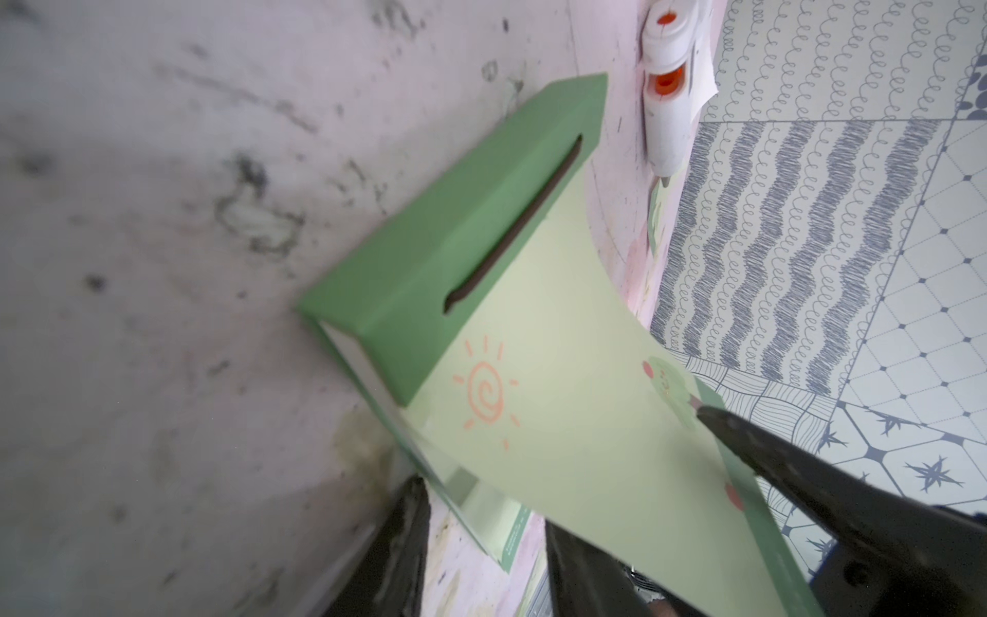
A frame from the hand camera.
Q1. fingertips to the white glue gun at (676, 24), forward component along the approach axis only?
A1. 134 millimeters forward.

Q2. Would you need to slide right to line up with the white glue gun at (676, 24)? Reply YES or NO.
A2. YES

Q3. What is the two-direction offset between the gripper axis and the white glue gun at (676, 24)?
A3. 88 millimeters right, 123 millimeters up.

